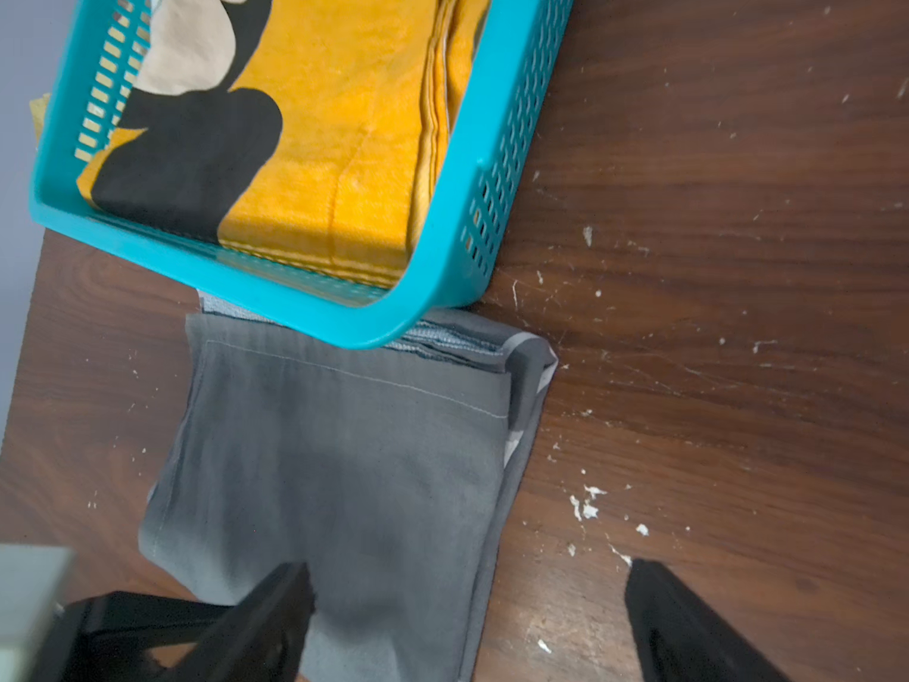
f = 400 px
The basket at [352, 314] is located 8.3 cm from the end effector's fingertips.
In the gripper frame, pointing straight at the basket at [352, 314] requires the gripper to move up.
